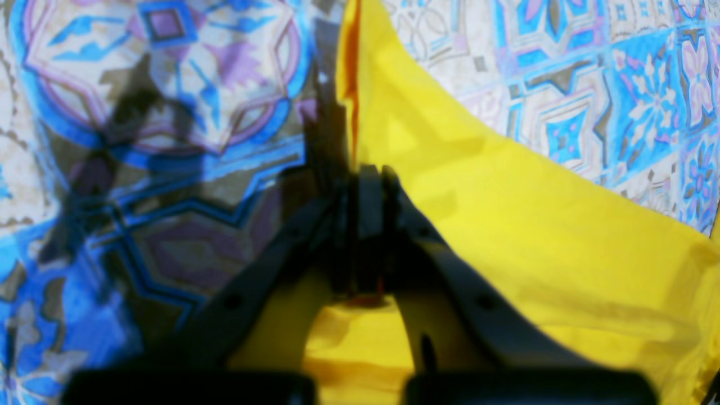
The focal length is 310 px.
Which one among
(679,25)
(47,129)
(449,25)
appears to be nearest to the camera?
(47,129)

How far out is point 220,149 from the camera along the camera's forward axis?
11.1cm

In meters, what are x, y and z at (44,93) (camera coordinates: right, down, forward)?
(-0.098, -0.034, 0.091)

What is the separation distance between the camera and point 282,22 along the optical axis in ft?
0.367

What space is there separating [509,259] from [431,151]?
2.98 inches

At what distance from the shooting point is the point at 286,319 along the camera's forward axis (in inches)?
3.01

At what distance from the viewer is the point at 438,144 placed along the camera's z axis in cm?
14.1

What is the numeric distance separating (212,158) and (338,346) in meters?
0.090

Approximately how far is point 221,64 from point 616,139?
23.3 centimetres

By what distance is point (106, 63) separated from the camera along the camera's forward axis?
3.74 inches

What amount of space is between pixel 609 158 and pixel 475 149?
0.117 m

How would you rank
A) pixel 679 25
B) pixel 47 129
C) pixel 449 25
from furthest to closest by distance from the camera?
pixel 679 25
pixel 449 25
pixel 47 129

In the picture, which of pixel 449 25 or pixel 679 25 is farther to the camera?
pixel 679 25

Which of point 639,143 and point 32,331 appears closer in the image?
point 32,331

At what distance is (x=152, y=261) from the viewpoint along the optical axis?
10.9cm

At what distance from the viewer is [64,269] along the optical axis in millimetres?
100

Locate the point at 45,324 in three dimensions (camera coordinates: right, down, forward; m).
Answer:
(-0.107, 0.040, 0.100)

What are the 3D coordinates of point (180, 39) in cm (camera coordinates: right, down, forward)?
(-6.2, -5.6, 10.1)

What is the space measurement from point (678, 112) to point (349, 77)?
0.256 m

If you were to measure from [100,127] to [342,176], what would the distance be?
3.21 inches

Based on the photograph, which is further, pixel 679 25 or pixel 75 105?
pixel 679 25

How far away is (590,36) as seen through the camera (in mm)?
178

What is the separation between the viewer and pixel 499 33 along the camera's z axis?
156 millimetres
